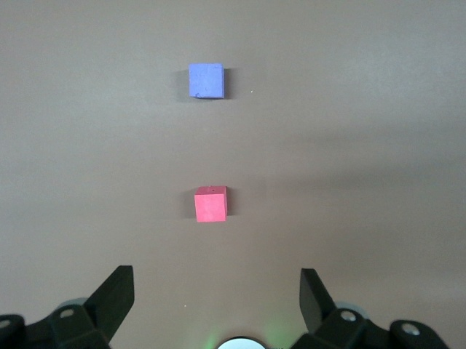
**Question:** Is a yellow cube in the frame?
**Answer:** No.

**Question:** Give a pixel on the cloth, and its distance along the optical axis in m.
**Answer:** Not in view.

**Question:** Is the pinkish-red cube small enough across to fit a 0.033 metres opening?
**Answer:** No.

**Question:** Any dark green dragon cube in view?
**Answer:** No.

